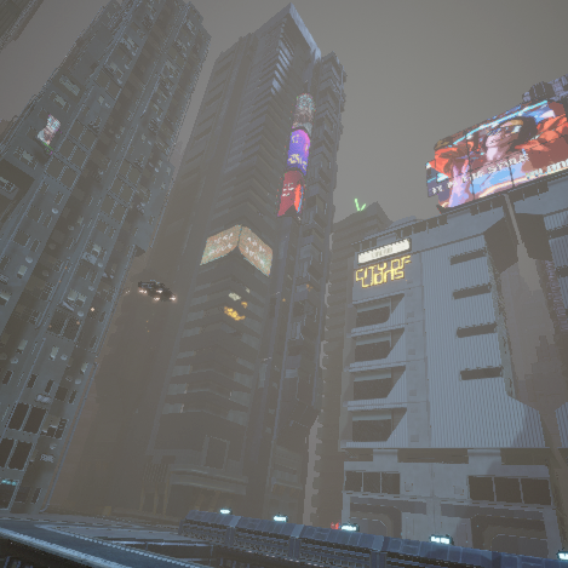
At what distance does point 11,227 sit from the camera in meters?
36.7

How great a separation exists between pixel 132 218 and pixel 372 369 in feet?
128

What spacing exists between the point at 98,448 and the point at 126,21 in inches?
2294

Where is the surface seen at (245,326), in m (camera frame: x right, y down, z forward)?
(-6.06, 6.88, 60.22)

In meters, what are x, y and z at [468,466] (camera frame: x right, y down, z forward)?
(21.28, 21.26, 42.76)

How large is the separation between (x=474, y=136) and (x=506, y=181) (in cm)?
1265

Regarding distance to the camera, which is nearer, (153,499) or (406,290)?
(153,499)

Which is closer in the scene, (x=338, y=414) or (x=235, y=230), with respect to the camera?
(x=235, y=230)

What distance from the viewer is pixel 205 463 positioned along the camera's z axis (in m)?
46.9

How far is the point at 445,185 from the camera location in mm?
65998

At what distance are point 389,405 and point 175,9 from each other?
2752 inches

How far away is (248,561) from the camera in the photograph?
87.1 feet

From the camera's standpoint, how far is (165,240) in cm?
7256

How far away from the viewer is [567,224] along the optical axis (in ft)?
166

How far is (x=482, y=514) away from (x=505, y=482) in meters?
4.24

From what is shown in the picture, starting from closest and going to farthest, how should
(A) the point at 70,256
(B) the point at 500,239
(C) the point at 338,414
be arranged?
(A) the point at 70,256 → (B) the point at 500,239 → (C) the point at 338,414

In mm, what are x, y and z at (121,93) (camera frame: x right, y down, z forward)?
(-21072, -24335, 53171)

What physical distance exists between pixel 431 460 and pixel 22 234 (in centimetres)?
5274

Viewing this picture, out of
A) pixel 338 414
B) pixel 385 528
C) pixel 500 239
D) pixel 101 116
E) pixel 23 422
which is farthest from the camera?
pixel 338 414

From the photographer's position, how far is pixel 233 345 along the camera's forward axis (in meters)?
57.0

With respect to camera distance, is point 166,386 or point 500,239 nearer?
point 166,386

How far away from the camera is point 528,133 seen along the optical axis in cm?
6132

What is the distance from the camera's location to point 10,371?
1355 inches
